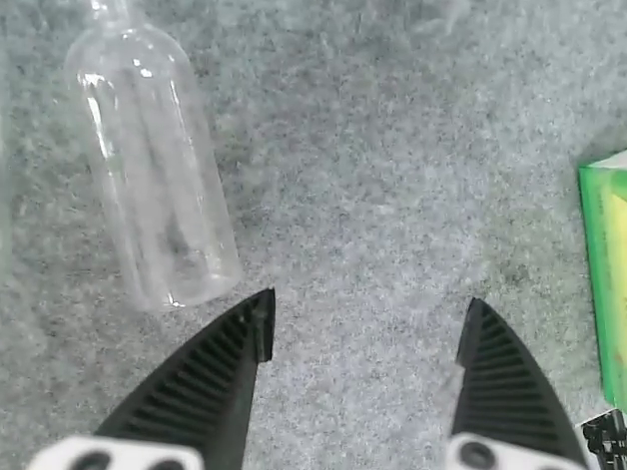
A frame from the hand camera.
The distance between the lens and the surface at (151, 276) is nineteen centimetres.
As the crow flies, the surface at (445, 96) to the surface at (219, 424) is seventeen centimetres.
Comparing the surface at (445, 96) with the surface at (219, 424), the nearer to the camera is the surface at (219, 424).
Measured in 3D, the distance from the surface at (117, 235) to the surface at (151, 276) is two centimetres.
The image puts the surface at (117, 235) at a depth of nineteen centimetres.
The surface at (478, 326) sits eleven centimetres from the camera.
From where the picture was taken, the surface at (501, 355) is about ten centimetres away.
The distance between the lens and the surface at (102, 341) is nineteen centimetres.
